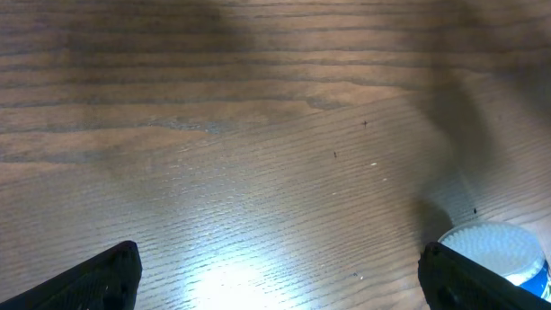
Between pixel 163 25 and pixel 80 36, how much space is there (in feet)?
0.163

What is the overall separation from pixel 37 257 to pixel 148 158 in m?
0.086

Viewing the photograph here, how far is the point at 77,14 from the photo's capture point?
179mm

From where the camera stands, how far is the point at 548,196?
32.9 cm

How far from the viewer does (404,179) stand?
262 millimetres

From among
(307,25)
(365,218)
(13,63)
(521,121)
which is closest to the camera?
(13,63)

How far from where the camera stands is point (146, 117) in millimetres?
193

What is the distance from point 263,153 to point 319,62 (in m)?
0.086

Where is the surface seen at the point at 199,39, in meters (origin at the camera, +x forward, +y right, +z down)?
(0.203, -0.053, -0.081)

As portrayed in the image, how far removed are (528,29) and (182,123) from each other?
376 mm

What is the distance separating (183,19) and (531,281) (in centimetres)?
30.4

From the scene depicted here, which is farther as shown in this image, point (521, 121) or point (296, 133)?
point (521, 121)

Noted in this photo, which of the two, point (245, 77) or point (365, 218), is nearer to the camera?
point (245, 77)

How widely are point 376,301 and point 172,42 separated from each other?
265 millimetres

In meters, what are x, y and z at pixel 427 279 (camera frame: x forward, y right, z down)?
(0.090, 0.047, 0.039)

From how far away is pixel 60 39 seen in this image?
17.7cm

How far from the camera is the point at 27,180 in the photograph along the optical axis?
17.3 cm

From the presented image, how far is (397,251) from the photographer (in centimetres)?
26.1

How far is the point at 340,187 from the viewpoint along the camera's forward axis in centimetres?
24.1

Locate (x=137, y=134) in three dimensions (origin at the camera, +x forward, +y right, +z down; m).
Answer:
(0.192, -0.091, -0.014)

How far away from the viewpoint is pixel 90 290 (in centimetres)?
7.2

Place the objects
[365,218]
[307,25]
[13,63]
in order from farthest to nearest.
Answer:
[365,218], [307,25], [13,63]

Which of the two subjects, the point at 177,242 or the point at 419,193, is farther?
the point at 419,193
